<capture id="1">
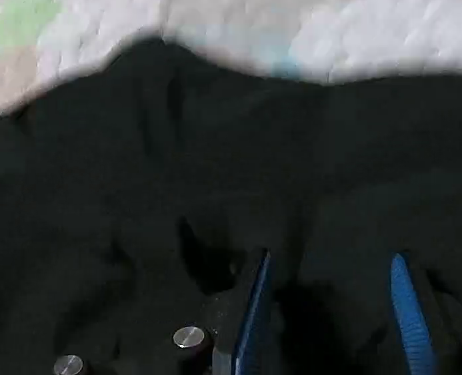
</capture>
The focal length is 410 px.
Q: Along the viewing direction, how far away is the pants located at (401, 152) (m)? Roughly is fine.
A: The z-distance from the camera to the pants located at (401, 152) is 0.14 m.
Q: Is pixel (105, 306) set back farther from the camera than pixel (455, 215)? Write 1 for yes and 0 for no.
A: 1
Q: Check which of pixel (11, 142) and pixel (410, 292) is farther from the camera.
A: Seen from the camera, of pixel (11, 142) and pixel (410, 292) the further one is pixel (11, 142).
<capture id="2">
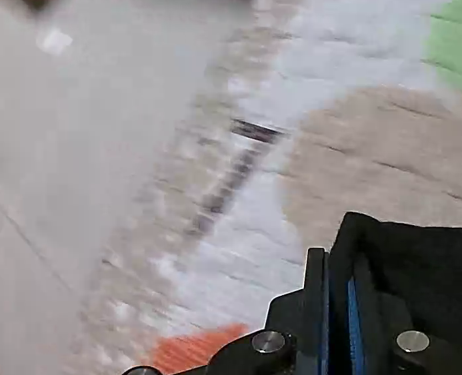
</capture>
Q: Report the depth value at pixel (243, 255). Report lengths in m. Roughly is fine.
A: The scene depth at pixel (243, 255) is 0.17 m.
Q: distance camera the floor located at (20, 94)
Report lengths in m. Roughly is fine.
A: The floor located at (20, 94) lies at roughly 0.85 m from the camera.
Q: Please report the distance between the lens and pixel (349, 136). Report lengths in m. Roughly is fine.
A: Pixel (349, 136) has a depth from the camera of 0.15 m.
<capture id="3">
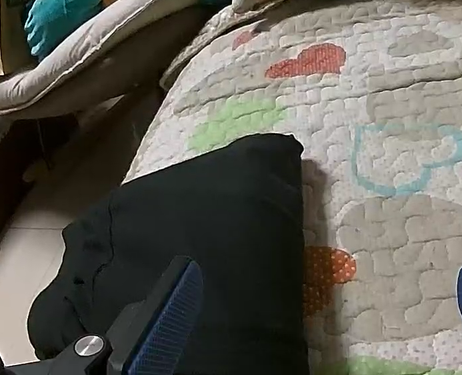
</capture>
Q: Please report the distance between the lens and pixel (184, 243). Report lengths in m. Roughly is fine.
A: Looking through the camera, pixel (184, 243) is about 0.24 m away.
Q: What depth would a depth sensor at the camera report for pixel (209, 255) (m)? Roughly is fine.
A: Relative to the camera, pixel (209, 255) sits at a depth of 0.23 m.
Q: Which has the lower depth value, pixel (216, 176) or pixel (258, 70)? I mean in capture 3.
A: For pixel (216, 176) versus pixel (258, 70), closer to the camera is pixel (216, 176).
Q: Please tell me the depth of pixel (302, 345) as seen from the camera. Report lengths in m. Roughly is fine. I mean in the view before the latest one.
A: Relative to the camera, pixel (302, 345) sits at a depth of 0.08 m.
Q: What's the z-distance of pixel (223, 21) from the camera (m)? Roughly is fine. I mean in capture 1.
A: In camera coordinates, pixel (223, 21) has a depth of 0.22 m.
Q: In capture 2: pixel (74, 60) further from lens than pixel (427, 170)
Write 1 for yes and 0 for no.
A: 1
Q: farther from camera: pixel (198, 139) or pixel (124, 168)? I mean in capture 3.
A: As for pixel (198, 139) and pixel (124, 168), the farther away is pixel (124, 168).
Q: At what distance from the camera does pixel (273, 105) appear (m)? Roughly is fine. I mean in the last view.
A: Relative to the camera, pixel (273, 105) sits at a depth of 0.41 m.
